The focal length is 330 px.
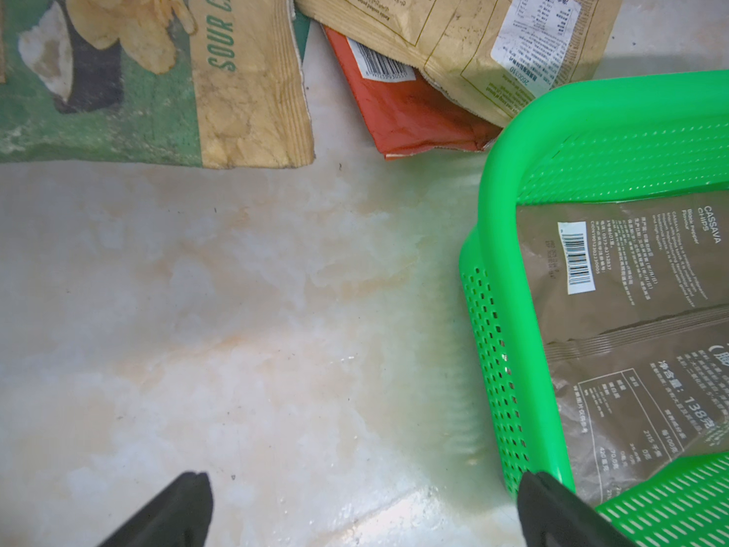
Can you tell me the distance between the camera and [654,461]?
0.670ft

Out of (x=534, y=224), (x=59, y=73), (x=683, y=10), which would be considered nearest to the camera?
(x=59, y=73)

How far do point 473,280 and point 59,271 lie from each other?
0.240 meters

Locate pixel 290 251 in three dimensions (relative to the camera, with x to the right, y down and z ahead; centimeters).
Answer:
(-4.8, -1.2, 21.0)

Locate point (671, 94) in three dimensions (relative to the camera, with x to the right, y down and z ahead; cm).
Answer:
(15.1, -8.2, 17.4)

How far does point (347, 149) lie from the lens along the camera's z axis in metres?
0.230

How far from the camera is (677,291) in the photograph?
0.261 m

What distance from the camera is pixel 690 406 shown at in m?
0.220

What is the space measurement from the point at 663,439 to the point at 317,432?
21.8 cm

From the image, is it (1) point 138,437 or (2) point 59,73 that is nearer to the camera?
(2) point 59,73

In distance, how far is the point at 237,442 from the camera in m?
0.185

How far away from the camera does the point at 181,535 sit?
74mm

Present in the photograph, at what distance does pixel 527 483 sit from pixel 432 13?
249 mm

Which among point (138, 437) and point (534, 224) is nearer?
point (138, 437)

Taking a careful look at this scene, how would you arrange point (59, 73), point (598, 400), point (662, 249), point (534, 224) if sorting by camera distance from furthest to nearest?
point (662, 249) → point (534, 224) → point (598, 400) → point (59, 73)

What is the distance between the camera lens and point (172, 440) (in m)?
0.177

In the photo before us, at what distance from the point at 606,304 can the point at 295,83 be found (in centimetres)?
25.1

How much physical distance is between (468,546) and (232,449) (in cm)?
16.4

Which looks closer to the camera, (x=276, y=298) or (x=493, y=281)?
(x=493, y=281)

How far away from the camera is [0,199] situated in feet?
0.572

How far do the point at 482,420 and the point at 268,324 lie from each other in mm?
156

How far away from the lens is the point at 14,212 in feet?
0.574

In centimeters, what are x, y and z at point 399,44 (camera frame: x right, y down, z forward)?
(2.2, -13.8, 22.3)
